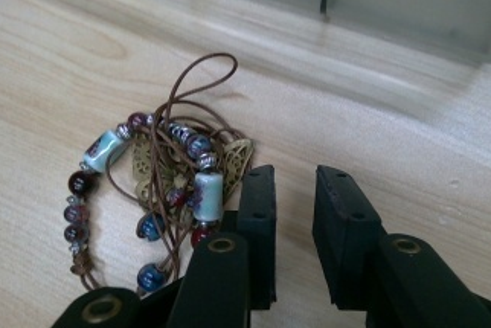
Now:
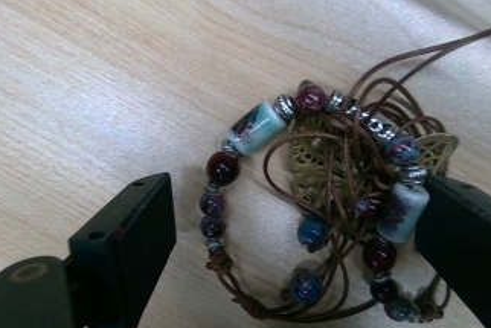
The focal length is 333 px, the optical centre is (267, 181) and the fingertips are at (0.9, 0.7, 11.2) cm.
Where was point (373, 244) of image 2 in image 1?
[197, 229]
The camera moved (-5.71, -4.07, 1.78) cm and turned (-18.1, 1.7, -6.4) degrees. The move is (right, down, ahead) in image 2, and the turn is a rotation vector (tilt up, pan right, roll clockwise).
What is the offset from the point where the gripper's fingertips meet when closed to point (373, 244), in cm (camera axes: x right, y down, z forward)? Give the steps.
Same point in image 1: (197, 229)
Lens distortion: small
With the camera's turn undone = (197, 229) rotated by (18.1, -1.7, 6.4) degrees = (187, 114)
Disparity in x = 187 − 373 = -186 px
Pixels from centre = 187 − 267 = -80 px
Depth = (focal length × move right − pixels from centre × move ahead) / disparity = (333 × (-5.71) − (-80) × 1.78) / (-186) = (-1901.43 − (-142.4)) / (-186) = -1759.03 / (-186) = 9.5 cm
Right of the camera = (x − centre x) × depth / focal length = (373 − 267) × 9.5 / 333 = 3.0 cm
Down from the camera = (y − centre y) × depth / focal length = (244 − 181) × 9.5 / 333 = 1.8 cm
From the fingertips = (right, down, depth) − fingertips = (3.0, 1.8, 9.5) − (0.9, 0.7, 11.2) = (2.1, 1.1, -1.7) cm
Between the fingers? maybe
